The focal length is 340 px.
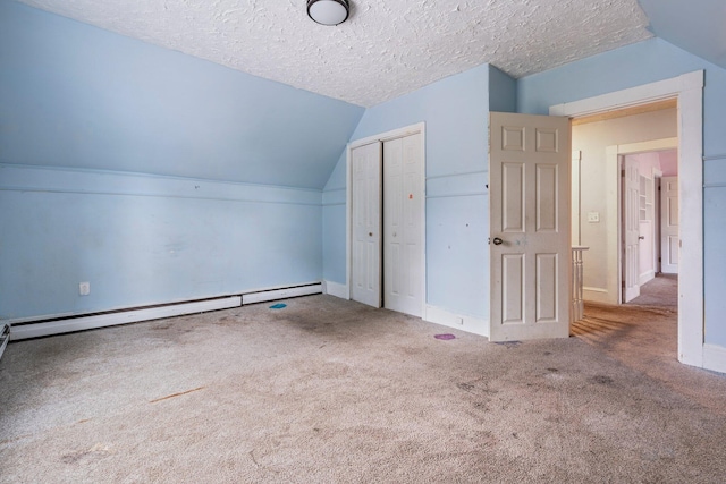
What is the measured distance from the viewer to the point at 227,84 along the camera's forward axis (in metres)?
3.54

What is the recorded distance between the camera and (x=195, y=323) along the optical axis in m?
3.86

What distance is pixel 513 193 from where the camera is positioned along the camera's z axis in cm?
324

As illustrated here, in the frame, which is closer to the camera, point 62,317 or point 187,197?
point 62,317

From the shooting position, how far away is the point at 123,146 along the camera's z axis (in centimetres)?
364

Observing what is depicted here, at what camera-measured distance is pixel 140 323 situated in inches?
151

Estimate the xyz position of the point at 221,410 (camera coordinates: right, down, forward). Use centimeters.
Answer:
(-83, 100, 201)

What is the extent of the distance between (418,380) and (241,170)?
3.59m

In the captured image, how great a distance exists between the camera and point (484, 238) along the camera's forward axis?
341 cm

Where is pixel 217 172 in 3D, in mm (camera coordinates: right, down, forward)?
(-1914, -908, 4469)

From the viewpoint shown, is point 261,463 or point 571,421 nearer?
point 261,463

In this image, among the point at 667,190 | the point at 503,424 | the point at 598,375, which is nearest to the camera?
the point at 503,424

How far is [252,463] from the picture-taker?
156 centimetres

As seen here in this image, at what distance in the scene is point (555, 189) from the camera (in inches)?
129

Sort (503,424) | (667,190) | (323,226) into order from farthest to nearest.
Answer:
1. (667,190)
2. (323,226)
3. (503,424)

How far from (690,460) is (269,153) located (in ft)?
15.3

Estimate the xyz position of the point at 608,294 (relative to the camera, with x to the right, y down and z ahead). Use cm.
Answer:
(341, 72, 472)

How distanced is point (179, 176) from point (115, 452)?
337 cm

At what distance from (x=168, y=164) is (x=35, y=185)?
1207 millimetres

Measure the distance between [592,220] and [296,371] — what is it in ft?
15.1

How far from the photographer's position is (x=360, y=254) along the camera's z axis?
16.1ft

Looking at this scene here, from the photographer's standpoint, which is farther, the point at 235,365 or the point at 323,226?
the point at 323,226

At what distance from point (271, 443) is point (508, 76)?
153 inches
